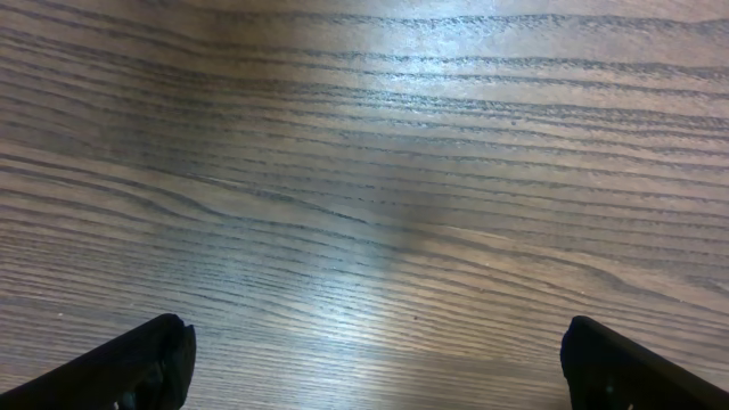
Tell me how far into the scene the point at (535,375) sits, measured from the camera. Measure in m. 0.210 m
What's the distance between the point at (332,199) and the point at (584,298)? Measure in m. 0.141 m
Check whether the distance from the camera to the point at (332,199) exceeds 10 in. no
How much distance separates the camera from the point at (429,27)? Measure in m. 0.132 m
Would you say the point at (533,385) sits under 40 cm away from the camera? yes
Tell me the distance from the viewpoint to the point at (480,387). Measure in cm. 21.0 cm
